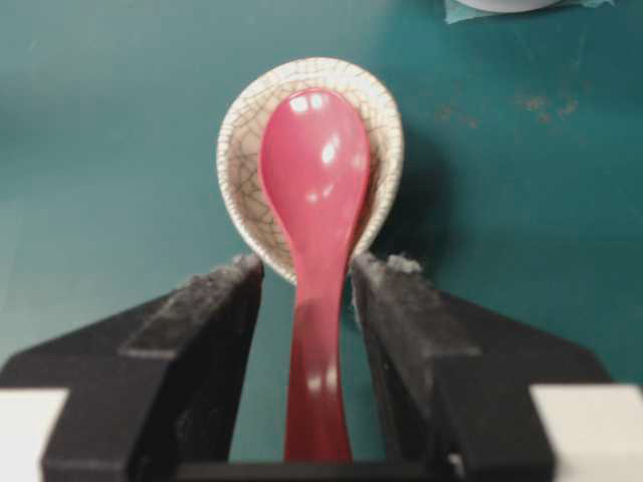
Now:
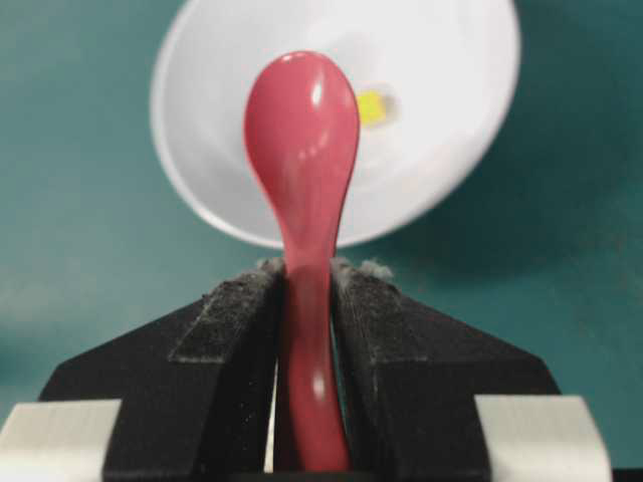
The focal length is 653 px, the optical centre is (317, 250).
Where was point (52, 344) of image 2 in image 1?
[78, 109]
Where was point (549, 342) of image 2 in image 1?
out of view
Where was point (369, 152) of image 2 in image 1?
out of view
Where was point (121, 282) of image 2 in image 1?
[184, 60]
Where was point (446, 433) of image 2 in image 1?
on the gripper
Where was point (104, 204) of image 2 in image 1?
out of view
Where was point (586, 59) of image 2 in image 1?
out of view
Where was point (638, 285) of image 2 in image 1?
out of view
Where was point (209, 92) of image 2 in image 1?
out of view
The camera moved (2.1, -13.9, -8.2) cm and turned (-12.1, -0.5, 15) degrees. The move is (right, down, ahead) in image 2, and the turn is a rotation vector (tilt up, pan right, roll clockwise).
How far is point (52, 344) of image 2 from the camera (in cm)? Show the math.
Same point in image 1: (78, 109)
Lens distortion: small
Without the rotation = (78, 109) rotated by (12.1, 0.5, -15) degrees = (22, 30)
Disparity in y = 30 - 344 = -314 px
Pixels from centre = 30 - 250 = -220 px
Depth = (focal length · move down - pixels from centre · move ahead) / disparity = (653 · (-13.9) - (-220) · (-8.2)) / (-314) = (-9076.7 - 1804) / (-314) = -10880.7 / (-314) = 34.7 cm
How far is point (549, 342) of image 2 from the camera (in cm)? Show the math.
Same point in image 1: out of view, so can't triangulate
Depth by eye ≈ 27.0 cm
